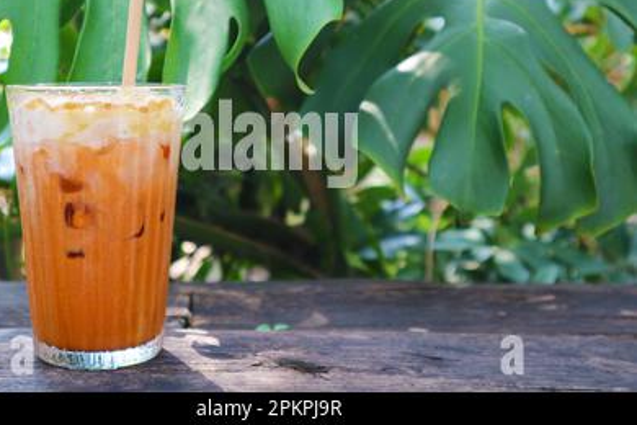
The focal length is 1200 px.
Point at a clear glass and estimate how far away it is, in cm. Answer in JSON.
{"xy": [95, 216], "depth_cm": 60.6}
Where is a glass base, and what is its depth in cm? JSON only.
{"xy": [98, 357], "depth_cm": 62.2}
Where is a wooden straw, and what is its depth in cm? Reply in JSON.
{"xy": [136, 13], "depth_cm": 60.3}
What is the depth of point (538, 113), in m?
0.715
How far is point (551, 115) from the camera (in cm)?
72.0
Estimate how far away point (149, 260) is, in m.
0.630
